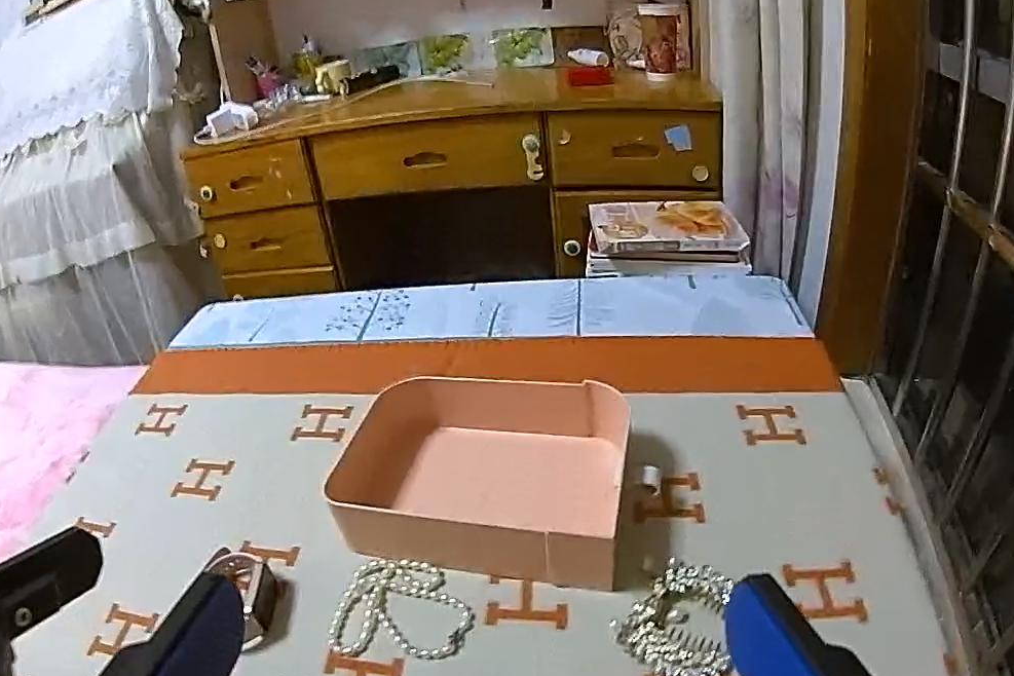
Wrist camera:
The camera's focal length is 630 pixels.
- The peach tray at (462, 475) — depth?
A. 429 millimeters B. 702 millimeters
- A.
- How wide does the peach tray at (462, 475) measure?
A. 315 millimeters B. 537 millimeters C. 918 millimeters D. 184 millimeters
- D.
